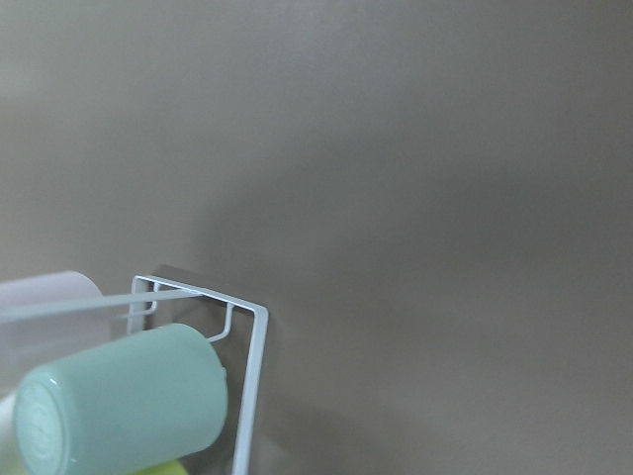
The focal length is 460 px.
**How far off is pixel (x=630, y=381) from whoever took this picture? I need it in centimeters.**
About 23.6 centimeters.

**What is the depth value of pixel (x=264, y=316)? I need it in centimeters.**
Looks like 35.5 centimeters.

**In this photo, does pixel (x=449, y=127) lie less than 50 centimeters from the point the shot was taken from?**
yes

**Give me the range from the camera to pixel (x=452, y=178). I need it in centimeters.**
Roughly 28.1 centimeters from the viewpoint.

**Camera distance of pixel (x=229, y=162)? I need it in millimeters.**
Pixel (x=229, y=162) sits about 375 millimeters away.

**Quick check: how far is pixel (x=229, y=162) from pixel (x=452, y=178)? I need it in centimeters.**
Looks like 18.2 centimeters.

